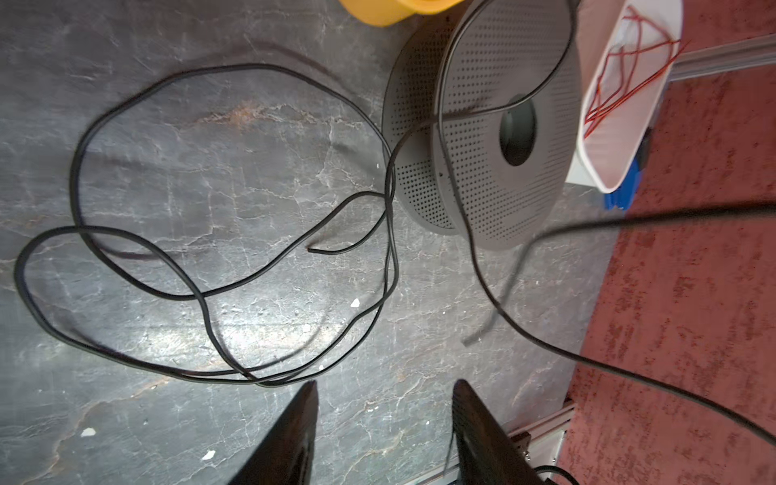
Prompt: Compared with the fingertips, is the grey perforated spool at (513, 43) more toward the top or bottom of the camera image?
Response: top

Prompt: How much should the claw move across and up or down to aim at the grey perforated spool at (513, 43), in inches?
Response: right 3.9; up 4.7

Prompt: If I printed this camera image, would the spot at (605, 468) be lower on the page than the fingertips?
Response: yes

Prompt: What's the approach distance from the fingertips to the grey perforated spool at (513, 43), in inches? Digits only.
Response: 7.1

